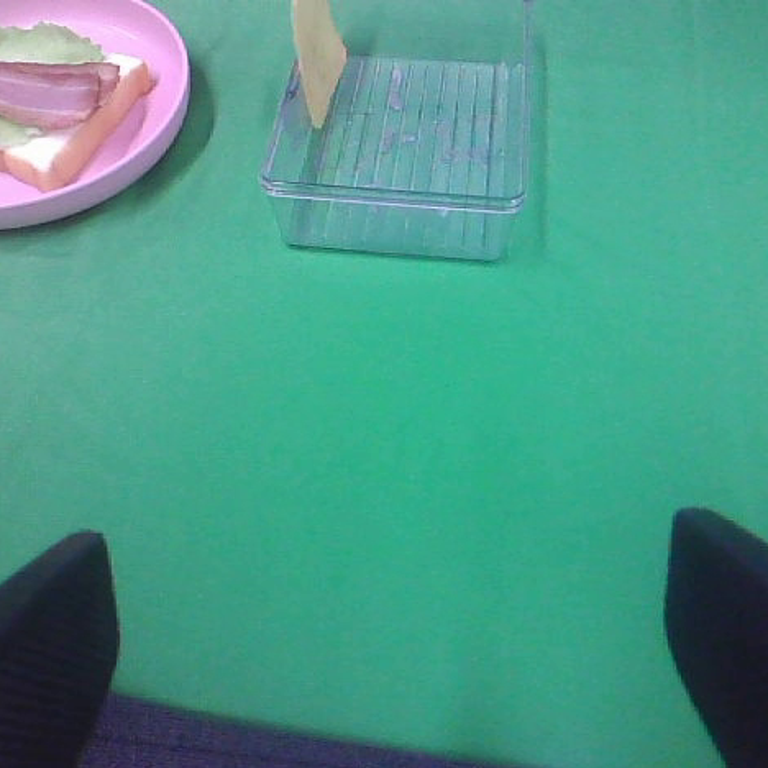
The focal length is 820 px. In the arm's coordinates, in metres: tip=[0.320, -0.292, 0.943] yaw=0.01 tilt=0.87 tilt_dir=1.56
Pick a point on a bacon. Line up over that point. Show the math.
Bacon: pixel (30, 94)
Spot straight below the gripper: (346, 725)
Error right in the picture ≈ -0.188 m
Error up in the picture ≈ 0.336 m
Picture right, in the arm's axes = (cos(yaw), sin(yaw)) = (cos(0.01), sin(0.01)) = (1.000, 0.010)
Picture up, in the arm's axes = (-sin(yaw), cos(yaw)) = (-0.010, 1.000)
Move = error right × picture right + error up × picture up = -0.188 × (1.000, 0.010) + 0.336 × (-0.010, 1.000) = (-0.191, 0.334) m
Target = tip + move = (0.320, -0.292) + (-0.191, 0.334) = (0.129, 0.042) m
Distance to move = √((-0.191)² + 0.334²) = 0.385 m
Lined up before the move (within 0.02 m)? 0.385 ≥ 0.02, so no
